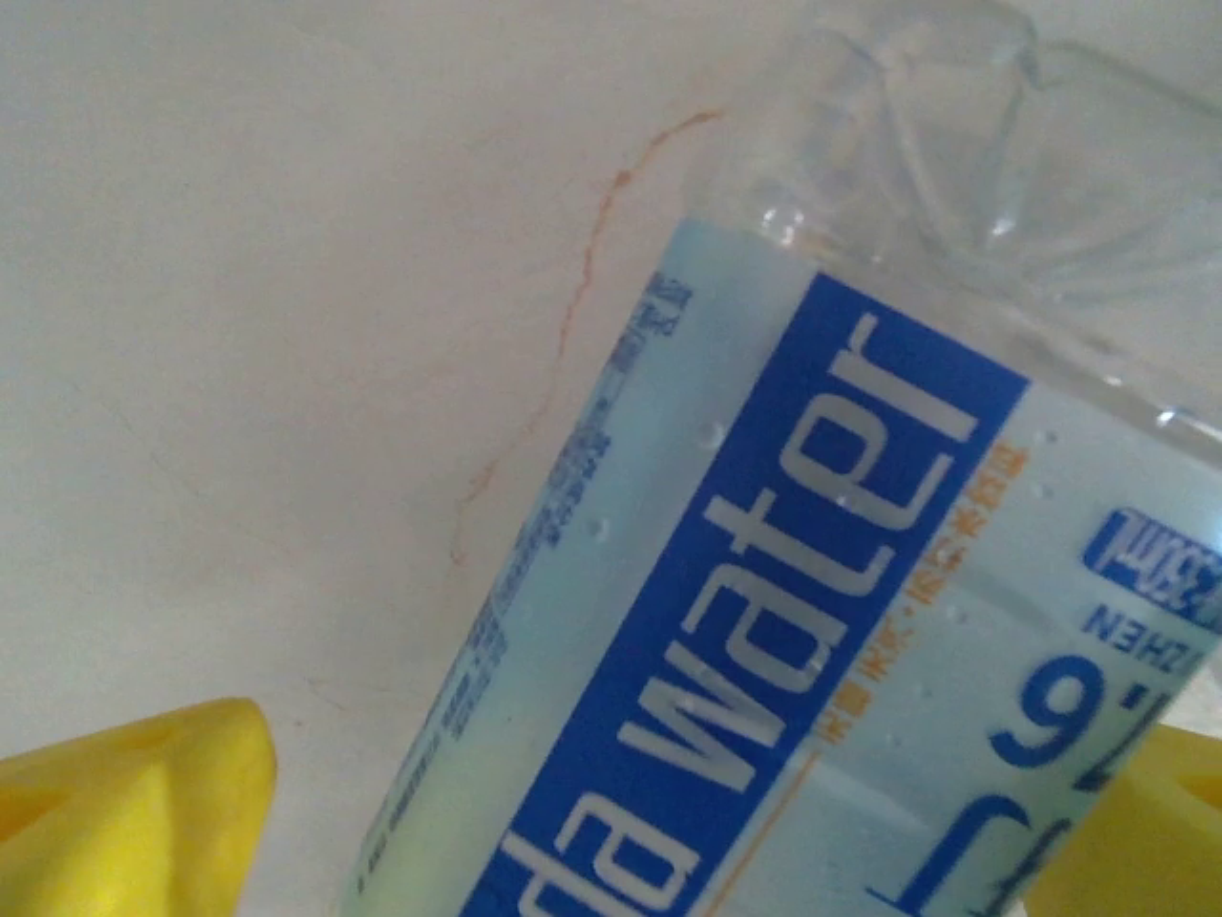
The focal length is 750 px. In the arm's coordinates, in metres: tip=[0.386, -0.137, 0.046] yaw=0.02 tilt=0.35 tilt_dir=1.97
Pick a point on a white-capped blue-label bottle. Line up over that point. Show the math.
White-capped blue-label bottle: at (860, 583)
Going straight down, the gripper lands at: (624, 736)
Error right in the image ≈ 0.023 m
Error up in the image ≈ 0.029 m
Image right, in the arm's axes = (cos(yaw), sin(yaw)) = (cos(0.02), sin(0.02)) = (1.000, 0.020)
Image up, in the arm's axes = (-sin(yaw), cos(yaw)) = (-0.020, 1.000)
Move = error right × image right + error up × image up = 0.023 × (1.000, 0.020) + 0.029 × (-0.020, 1.000) = (0.022, 0.029) m
Goal = tip + move = (0.386, -0.137) + (0.022, 0.029) = (0.408, -0.108) m
Distance to move = √(0.022² + 0.029²) = 0.036 m
Lined up before moving (within 0.02 m)? 0.036 ≥ 0.02, so no
